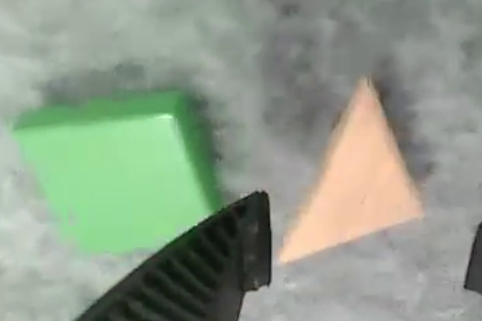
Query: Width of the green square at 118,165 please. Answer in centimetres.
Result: roughly 3.6 cm
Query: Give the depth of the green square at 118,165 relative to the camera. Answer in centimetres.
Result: The depth is 12.1 cm.
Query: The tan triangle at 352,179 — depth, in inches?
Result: About 5.1 in from the camera.
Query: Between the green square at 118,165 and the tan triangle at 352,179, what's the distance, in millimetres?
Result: Close to 48 mm.
